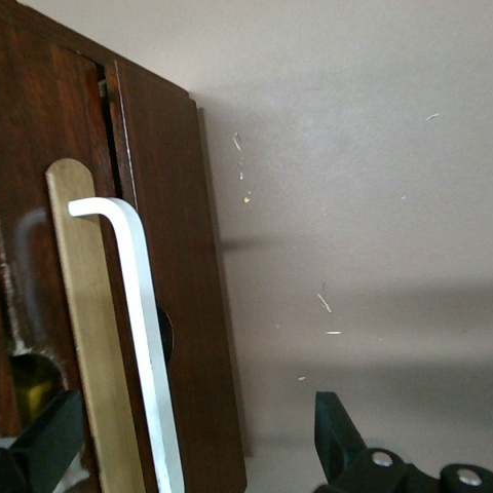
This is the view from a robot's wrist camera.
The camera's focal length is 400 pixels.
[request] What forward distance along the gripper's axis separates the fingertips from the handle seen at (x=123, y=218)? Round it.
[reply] around 2 centimetres
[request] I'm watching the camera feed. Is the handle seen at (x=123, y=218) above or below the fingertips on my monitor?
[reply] above
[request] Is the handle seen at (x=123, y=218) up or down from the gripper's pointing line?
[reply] up
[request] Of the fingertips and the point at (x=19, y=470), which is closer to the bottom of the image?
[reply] the point at (x=19, y=470)
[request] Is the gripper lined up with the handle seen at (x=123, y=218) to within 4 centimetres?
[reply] no
